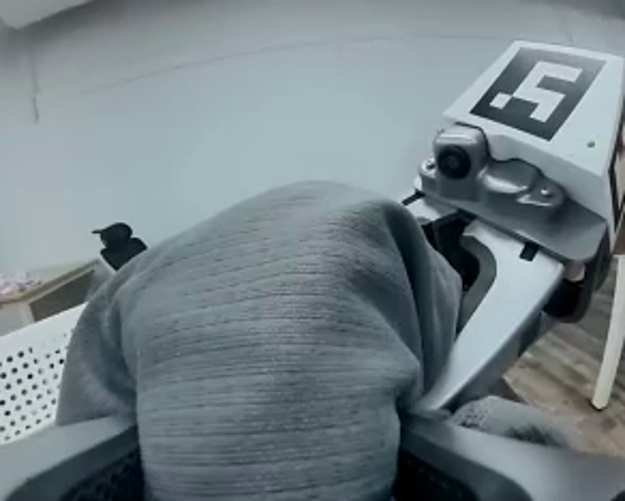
Question: What's the as-the-crow-flies distance from pixel column 292, row 140 to pixel column 347, row 84?
1. 1.0 ft
2. 2.2 ft
Answer: 2

Question: i need the depth for pixel column 183, row 73
1. 7.5 ft
2. 14.4 ft
Answer: 1

Question: Work out how far pixel column 347, row 84 is from the camera's viewpoint.
1. 24.7 ft
2. 42.8 ft
3. 8.2 ft
4. 14.3 ft
Answer: 3

Question: What's the distance from my viewpoint to pixel column 292, row 140?
1. 8.3 ft
2. 5.6 ft
Answer: 1

Question: So how far away from us is pixel column 52, row 264 in this picture?
1. 4.4 ft
2. 7.8 ft
Answer: 2

Question: Please report the distance between the lens and pixel column 67, row 41.
1. 4.0 ft
2. 6.8 ft
3. 2.4 ft
Answer: 2

Question: depth from camera for pixel column 266, row 159
1. 5.6 ft
2. 18.6 ft
3. 12.4 ft
4. 8.3 ft
Answer: 4

